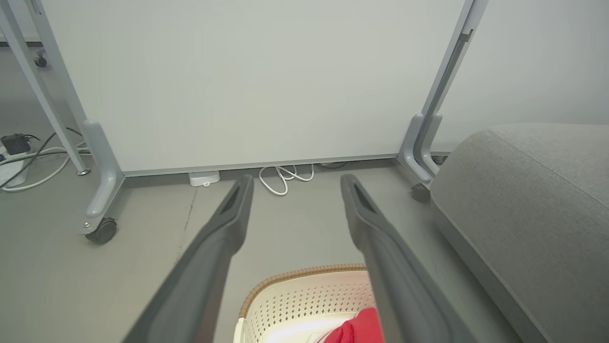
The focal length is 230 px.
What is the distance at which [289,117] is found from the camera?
0.682 metres

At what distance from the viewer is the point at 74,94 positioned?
1.703 ft

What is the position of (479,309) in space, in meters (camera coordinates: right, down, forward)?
(0.402, 0.336, 0.514)

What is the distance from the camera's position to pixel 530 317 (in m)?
0.384

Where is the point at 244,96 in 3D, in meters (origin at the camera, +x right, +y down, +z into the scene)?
(-0.159, -0.179, 0.616)

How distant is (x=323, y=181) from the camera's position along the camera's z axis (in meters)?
0.833

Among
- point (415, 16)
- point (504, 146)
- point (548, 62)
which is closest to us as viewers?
point (504, 146)

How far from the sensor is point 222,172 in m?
0.826

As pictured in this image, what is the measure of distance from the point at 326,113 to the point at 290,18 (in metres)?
0.269

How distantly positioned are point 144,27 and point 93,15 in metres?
0.096

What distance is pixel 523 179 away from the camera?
0.417m

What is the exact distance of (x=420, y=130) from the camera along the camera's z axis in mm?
856

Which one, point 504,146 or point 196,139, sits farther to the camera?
point 196,139

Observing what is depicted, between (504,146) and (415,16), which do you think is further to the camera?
(415,16)

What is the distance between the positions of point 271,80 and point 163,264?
0.523 m

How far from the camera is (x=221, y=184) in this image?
2.539 ft

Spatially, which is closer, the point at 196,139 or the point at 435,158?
the point at 196,139

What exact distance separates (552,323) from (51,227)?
1112 mm

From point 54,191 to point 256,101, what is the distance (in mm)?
695

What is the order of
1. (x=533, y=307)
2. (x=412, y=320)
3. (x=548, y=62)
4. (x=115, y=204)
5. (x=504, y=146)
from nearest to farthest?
(x=412, y=320)
(x=533, y=307)
(x=504, y=146)
(x=115, y=204)
(x=548, y=62)

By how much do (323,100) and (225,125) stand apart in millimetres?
289

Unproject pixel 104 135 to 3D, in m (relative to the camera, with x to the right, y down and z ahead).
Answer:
(-0.524, -0.074, 0.591)

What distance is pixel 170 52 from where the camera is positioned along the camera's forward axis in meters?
0.517
